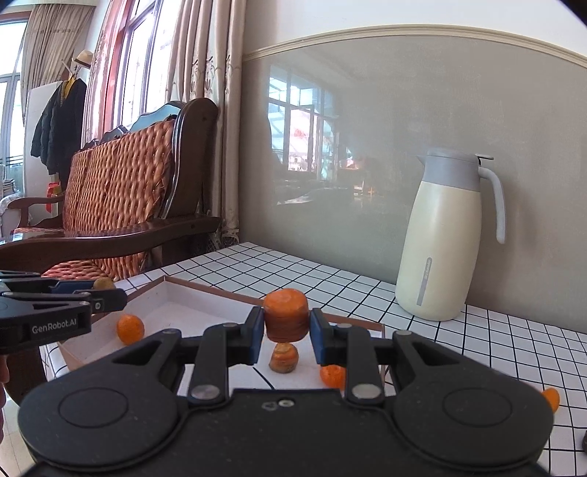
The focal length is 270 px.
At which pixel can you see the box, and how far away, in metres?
(177, 309), 0.394 metres

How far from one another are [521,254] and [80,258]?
0.88 m

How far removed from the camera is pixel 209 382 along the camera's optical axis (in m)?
0.06

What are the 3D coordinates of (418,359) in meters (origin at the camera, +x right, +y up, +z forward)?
(0.038, -0.032, 0.068)

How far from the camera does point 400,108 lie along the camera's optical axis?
1.571 feet

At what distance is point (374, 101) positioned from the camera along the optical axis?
50.8 centimetres

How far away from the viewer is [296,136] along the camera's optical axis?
64.4 centimetres

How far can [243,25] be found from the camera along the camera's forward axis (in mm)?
612

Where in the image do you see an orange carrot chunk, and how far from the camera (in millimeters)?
(286, 315), 134 millimeters

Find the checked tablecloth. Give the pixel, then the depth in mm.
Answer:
[294, 268], 597 mm

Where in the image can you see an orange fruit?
(130, 329)

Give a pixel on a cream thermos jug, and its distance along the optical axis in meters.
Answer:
(444, 239), 0.362 meters

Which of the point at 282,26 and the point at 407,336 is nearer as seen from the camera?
the point at 407,336

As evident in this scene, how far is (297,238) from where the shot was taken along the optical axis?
0.70m

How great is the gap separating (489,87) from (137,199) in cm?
93.8

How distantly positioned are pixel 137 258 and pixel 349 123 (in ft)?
2.14

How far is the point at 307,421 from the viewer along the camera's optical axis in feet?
0.16

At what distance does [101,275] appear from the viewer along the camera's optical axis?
2.790ft

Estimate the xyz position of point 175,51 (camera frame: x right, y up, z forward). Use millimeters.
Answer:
(-388, 696, 720)

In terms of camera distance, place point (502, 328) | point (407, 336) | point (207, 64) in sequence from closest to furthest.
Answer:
point (407, 336), point (502, 328), point (207, 64)

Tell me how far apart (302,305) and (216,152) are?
696 mm

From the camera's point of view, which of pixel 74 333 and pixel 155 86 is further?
pixel 155 86
